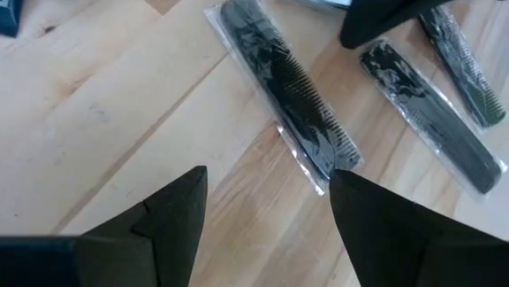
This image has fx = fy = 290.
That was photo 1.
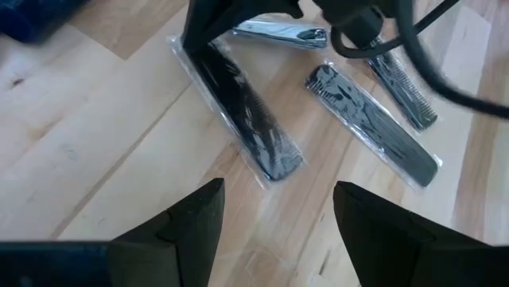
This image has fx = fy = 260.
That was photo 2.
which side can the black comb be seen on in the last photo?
right
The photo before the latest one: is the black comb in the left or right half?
right
